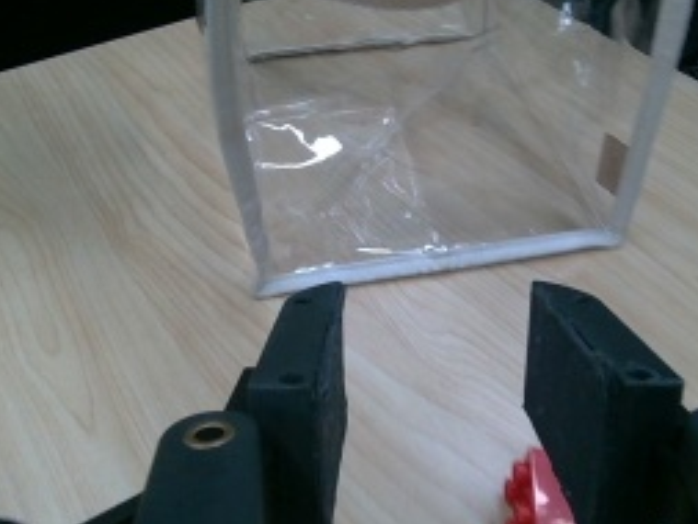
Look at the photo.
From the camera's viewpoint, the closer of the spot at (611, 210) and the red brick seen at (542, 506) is the red brick seen at (542, 506).
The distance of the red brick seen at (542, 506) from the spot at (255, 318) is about 15.9 centimetres.
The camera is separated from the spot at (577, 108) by 42.3 centimetres.
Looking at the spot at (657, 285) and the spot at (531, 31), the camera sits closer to the spot at (657, 285).
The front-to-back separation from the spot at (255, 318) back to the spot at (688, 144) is 9.7 centimetres.
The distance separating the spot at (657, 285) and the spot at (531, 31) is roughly 28.4 centimetres.
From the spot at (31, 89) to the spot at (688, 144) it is 45.7 centimetres.
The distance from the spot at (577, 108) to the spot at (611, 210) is 11.6 centimetres.
